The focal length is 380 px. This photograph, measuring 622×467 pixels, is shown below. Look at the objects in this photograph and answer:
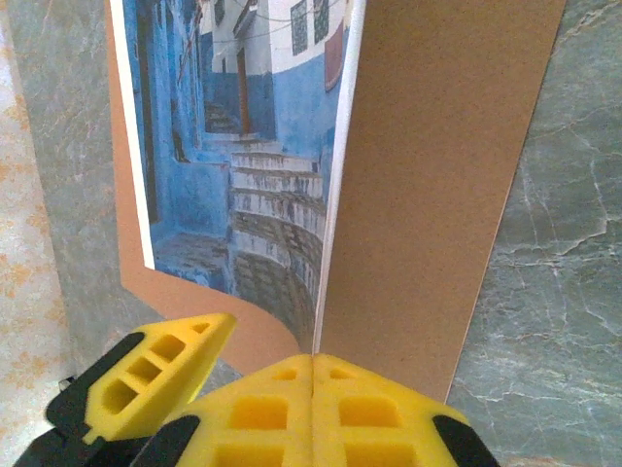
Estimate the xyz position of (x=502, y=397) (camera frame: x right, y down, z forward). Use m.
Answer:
(0.081, 0.072, 0.162)

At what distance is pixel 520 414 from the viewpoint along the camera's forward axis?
159 mm

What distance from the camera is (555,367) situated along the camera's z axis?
147 mm

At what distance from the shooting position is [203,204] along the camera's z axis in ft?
0.848

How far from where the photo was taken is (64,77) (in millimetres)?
354

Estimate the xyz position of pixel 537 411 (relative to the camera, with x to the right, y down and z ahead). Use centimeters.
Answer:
(9.2, 7.4, 15.4)

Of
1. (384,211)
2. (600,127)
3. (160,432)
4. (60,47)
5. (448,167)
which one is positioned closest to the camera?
(160,432)

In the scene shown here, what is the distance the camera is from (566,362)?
0.145 meters

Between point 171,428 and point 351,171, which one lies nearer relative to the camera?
point 171,428

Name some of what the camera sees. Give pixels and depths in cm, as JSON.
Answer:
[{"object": "brown backing board", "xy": [428, 175], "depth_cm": 16.0}]

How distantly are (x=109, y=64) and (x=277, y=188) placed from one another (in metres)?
0.204

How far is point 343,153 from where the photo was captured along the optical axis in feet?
0.593

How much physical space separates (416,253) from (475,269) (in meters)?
0.026

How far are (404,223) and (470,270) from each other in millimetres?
34

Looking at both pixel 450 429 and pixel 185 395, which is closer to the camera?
pixel 450 429

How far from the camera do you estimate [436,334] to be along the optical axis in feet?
0.567

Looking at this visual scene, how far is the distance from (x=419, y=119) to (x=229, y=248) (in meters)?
0.145

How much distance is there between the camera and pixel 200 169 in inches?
9.92
